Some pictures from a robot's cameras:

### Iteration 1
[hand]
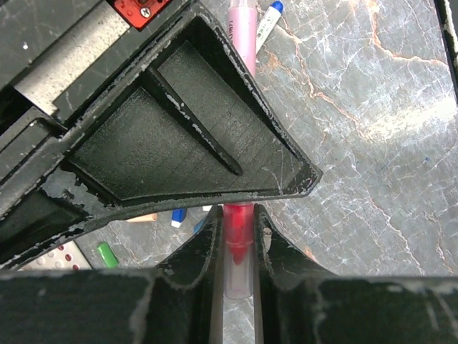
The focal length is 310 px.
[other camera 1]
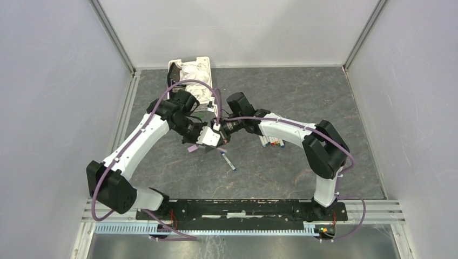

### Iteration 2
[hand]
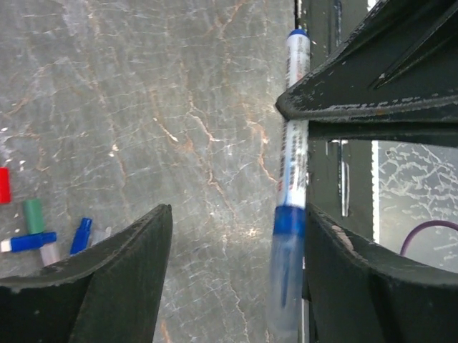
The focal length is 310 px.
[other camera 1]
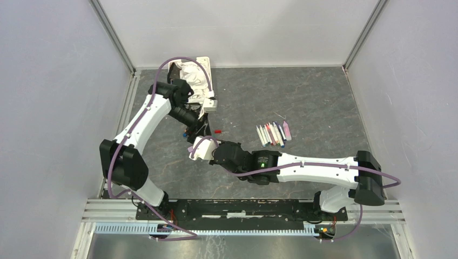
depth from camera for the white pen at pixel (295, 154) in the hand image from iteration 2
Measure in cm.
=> Looks like 12.3 cm.
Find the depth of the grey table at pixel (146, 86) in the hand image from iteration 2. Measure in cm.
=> 31.8 cm from the camera.
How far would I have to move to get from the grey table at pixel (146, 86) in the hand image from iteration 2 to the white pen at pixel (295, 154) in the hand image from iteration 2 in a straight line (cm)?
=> Around 23.8 cm, point to point.
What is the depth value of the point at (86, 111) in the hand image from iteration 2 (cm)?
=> Approximately 29.8 cm.
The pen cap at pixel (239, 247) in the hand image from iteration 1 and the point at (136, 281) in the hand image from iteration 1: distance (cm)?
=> approx 9.4 cm
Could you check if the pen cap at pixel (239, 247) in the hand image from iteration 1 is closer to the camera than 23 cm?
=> yep
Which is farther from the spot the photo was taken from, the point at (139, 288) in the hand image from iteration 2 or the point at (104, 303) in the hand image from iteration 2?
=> The point at (139, 288) in the hand image from iteration 2.
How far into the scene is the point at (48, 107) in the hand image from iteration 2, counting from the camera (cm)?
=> Close to 28.7 cm.
